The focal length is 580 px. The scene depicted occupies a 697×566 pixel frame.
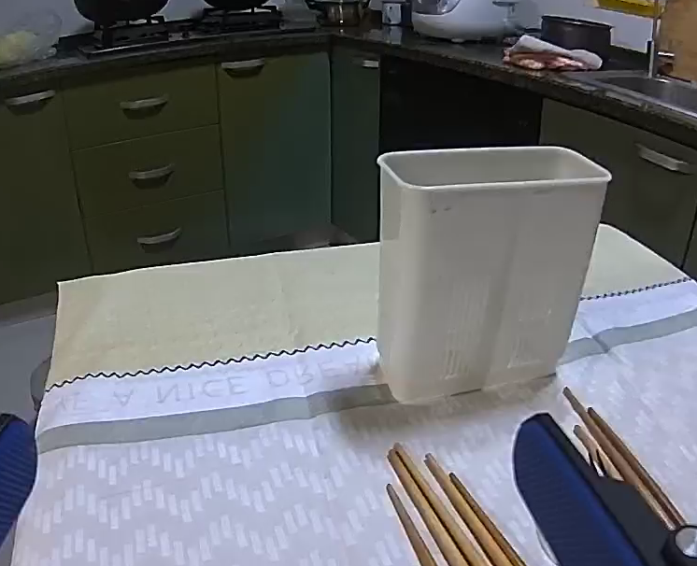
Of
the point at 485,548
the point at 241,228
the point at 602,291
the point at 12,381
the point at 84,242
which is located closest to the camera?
the point at 485,548

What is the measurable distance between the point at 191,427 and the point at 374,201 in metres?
1.527

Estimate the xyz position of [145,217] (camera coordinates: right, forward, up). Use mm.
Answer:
(-638, 1725, 207)

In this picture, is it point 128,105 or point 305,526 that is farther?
point 128,105

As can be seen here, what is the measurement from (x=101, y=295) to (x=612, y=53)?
1.565 meters

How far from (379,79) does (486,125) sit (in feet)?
1.445

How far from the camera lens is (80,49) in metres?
1.563

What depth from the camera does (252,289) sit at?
516 millimetres

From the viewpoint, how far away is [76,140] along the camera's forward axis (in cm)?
149.0

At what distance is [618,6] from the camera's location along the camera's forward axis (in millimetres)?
1411

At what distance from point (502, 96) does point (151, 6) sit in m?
1.122

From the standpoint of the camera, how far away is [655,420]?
14.41 inches

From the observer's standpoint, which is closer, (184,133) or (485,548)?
(485,548)

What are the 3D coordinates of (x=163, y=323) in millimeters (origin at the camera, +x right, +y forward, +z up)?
(-154, 462, -35)

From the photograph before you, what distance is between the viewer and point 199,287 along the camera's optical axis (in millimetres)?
513

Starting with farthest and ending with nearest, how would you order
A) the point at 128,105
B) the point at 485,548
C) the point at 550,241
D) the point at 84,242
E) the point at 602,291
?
the point at 84,242 → the point at 128,105 → the point at 602,291 → the point at 550,241 → the point at 485,548

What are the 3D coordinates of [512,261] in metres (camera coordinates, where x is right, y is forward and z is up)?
(0.101, 0.342, 0.013)

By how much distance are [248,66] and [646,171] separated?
3.952 ft

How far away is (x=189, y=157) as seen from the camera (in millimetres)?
1706

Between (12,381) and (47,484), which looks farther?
(12,381)

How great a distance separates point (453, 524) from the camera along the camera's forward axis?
11.79 inches

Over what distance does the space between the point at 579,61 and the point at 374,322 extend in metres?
1.024

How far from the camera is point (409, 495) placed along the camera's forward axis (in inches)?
12.58
